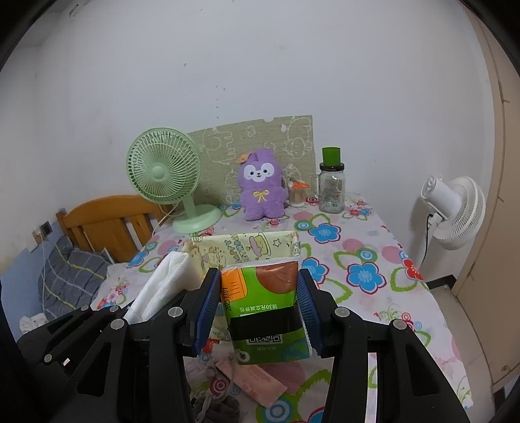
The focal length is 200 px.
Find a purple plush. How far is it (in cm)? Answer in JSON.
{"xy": [260, 185], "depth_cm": 56.8}
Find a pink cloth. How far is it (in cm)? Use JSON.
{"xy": [253, 377], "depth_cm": 19.8}
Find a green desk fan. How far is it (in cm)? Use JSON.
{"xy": [162, 176], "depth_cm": 45.4}
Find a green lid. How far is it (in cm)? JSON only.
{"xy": [331, 156], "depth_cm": 49.2}
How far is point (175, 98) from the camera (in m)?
0.551
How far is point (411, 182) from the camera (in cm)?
61.7
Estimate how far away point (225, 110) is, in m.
0.573
